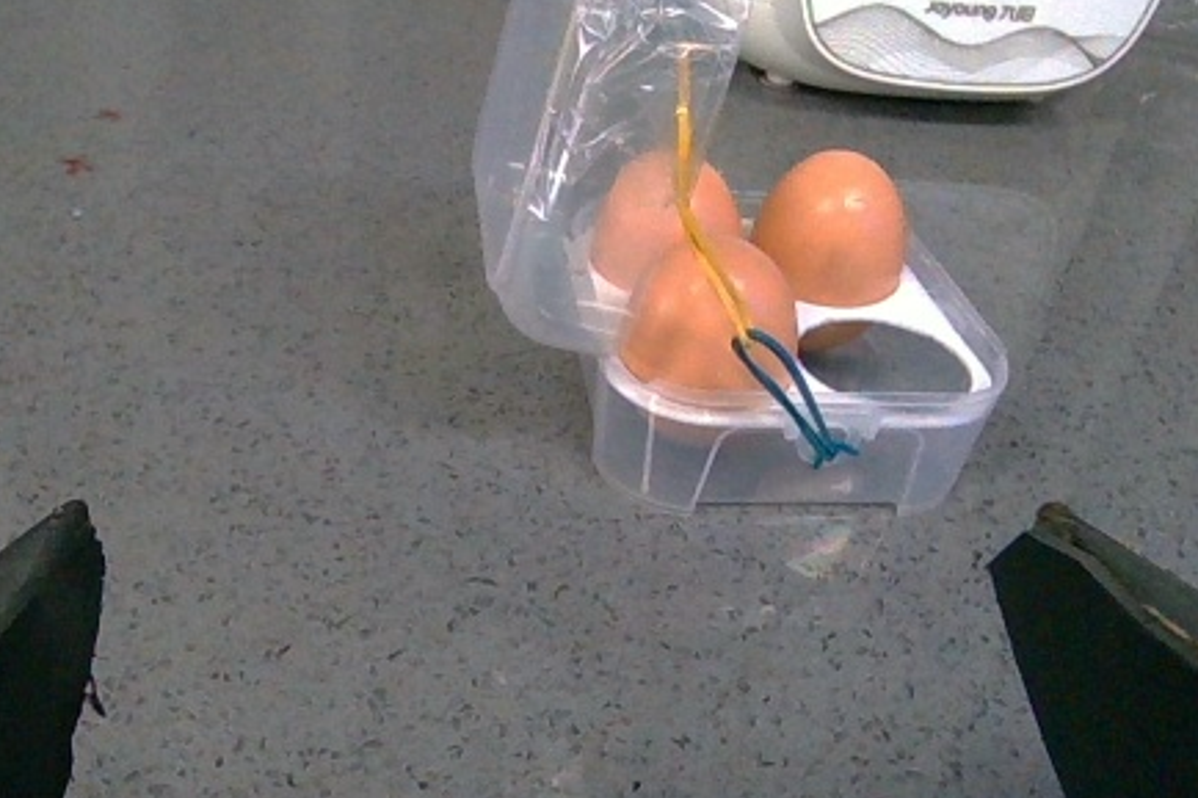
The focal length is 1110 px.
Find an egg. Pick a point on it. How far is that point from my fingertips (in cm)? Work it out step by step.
Where the fingertips would meet: at (547, 544), depth ≈ 10.2 cm
Egg: at (829, 225), depth ≈ 28.4 cm
Ahead = object depth − fingertip depth = 28.4 − 10.2 = 18.2 cm
Right of the fingertips ≈ 8.9 cm
Down from the fingertips ≈ -4.4 cm
Total distance = √(ahead² + right² + down²) = √(18.2² + 8.9² + (-4.4)²) = 20.7 cm
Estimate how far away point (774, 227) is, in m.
0.294
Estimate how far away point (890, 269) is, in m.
0.285
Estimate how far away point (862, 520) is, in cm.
26.5
